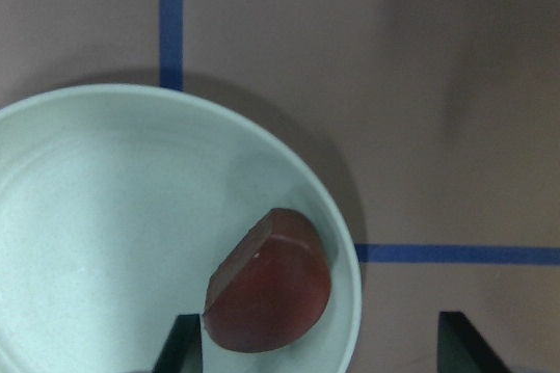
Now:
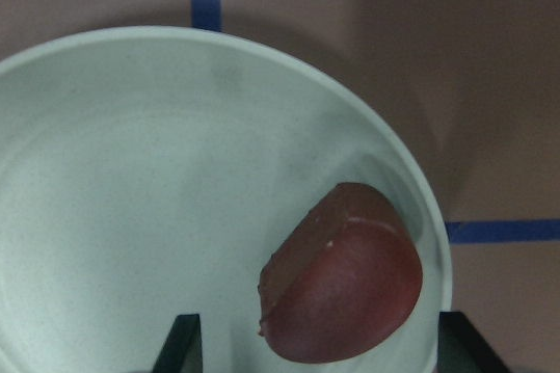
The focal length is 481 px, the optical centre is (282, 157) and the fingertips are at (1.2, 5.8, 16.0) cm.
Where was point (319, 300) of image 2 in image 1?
[248, 300]
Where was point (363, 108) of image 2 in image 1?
[286, 151]
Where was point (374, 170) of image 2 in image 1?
[302, 199]
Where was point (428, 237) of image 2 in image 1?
[342, 254]
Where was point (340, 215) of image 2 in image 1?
[266, 233]
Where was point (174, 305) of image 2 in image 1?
[137, 303]
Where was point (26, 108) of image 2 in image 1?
[26, 139]
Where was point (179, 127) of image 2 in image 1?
[146, 158]
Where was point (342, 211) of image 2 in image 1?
[268, 230]
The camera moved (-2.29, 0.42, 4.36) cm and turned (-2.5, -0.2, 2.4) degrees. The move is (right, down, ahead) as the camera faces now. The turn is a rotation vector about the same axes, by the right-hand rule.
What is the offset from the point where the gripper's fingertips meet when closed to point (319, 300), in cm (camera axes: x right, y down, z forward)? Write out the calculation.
Match in image 1: (248, 300)
Lens distortion: small
Corrected for the turn = (248, 300) rotated by (2.5, 0.2, -2.4) degrees = (256, 279)
Disparity in x = 256 - 319 = -63 px
Pixels from centre = 256 - 282 = -26 px
Depth = (focal length * move right - pixels from centre * move ahead) / disparity = (481 * (-2.29) - (-26) * 4.36) / (-63) = (-1101.49 - (-113.36)) / (-63) = -988.13 / (-63) = 15.7 cm
Right of the camera = (x - centre x) * depth / focal length = (319 - 282) * 15.7 / 481 = 1.2 cm
Down from the camera = (y - centre y) * depth / focal length = (300 - 157) * 15.7 / 481 = 4.7 cm
From the fingertips = (right, down, depth) - fingertips = (1.2, 4.7, 15.7) - (1.2, 5.8, 16.0) = (0.0, -1.1, -0.3) cm
Between the fingers? maybe
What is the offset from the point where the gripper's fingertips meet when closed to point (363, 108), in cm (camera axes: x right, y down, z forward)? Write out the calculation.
Match in image 1: (286, 151)
Lens distortion: small
Corrected for the turn = (286, 151) rotated by (2.5, 0.2, -2.4) degrees = (287, 130)
Disparity in x = 287 - 363 = -76 px
Pixels from centre = 287 - 282 = 5 px
Depth = (focal length * move right - pixels from centre * move ahead) / disparity = (481 * (-2.29) - 5 * 4.36) / (-76) = (-1101.49 - 21.8) / (-76) = -1123.29 / (-76) = 14.8 cm
Right of the camera = (x - centre x) * depth / focal length = (363 - 282) * 14.8 / 481 = 2.5 cm
Down from the camera = (y - centre y) * depth / focal length = (108 - 157) * 14.8 / 481 = -1.5 cm
From the fingertips = (right, down, depth) - fingertips = (2.5, -1.5, 14.8) - (1.2, 5.8, 16.0) = (1.3, -7.3, -1.2) cm
Between the fingers? no
